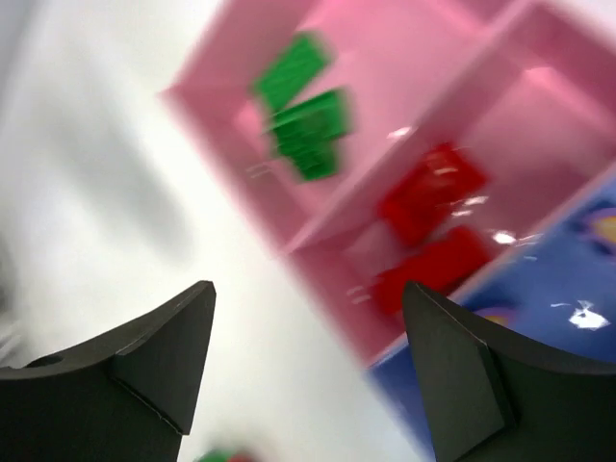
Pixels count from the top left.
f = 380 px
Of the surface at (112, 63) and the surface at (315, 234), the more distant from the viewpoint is the surface at (112, 63).
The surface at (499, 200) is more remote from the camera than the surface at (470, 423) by 14 cm.
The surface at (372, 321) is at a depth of 21 cm.
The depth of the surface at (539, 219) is 21 cm.
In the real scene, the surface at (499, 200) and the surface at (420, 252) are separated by 5 cm, point to point.
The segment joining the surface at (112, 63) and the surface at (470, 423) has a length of 53 cm.
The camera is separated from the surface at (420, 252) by 23 cm.
